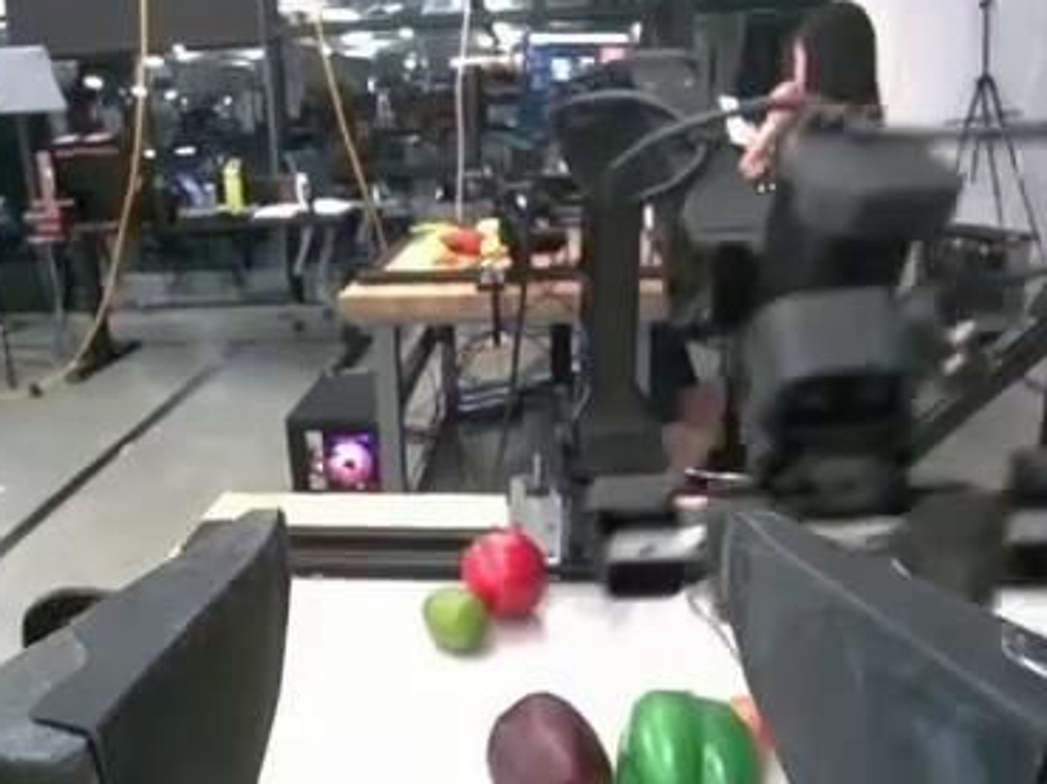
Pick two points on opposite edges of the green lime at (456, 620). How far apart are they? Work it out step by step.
Actual size ≈ 5.1 cm
Endpoints: (431, 595), (479, 643)
Apparent size = √((479 − 431)² + (643 − 595)²) = 68 px
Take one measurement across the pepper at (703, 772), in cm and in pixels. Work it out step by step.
Actual size ≈ 7.6 cm
Endpoints: (618, 772), (762, 772)
Apparent size = 762 − 618 = 144 px
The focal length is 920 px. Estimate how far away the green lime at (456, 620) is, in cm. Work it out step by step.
Depth = focal length × actual size / apparent size = 920 × 5.1 / 68 = 69.0 cm
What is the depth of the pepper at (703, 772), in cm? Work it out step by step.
Depth = focal length × actual size / apparent size = 920 × 7.6 / 144 = 48.6 cm
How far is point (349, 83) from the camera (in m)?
4.602
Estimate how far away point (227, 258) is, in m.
4.825
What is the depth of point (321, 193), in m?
3.843
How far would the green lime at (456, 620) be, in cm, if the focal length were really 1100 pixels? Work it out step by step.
Depth = focal length × actual size / apparent size = 1100 × 5.1 / 68 = 82.5 cm
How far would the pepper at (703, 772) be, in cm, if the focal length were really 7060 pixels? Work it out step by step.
Depth = focal length × actual size / apparent size = 7060 × 7.6 / 144 = 372.6 cm
